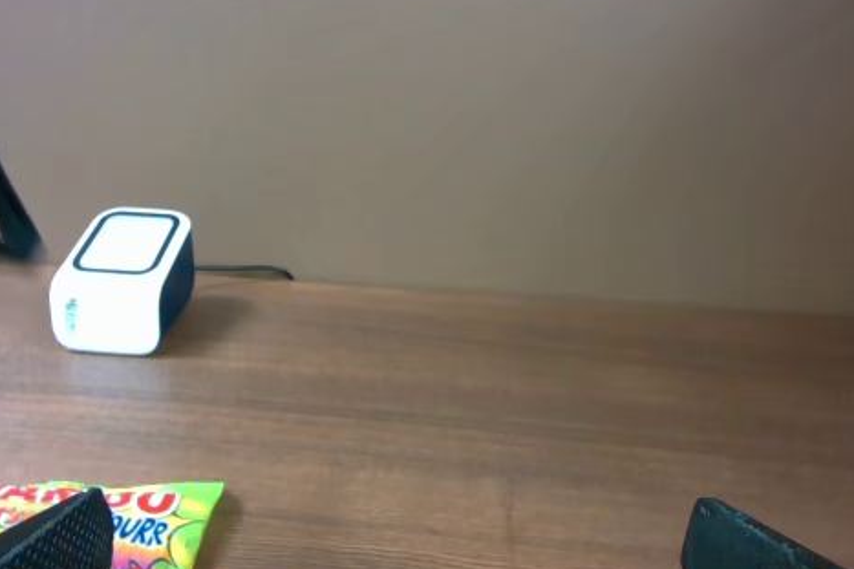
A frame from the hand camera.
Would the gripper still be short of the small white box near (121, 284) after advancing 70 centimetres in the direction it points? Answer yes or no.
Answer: No
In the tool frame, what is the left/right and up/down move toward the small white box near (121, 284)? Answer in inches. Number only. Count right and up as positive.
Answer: [-9, -4]
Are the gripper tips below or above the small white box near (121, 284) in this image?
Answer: Below
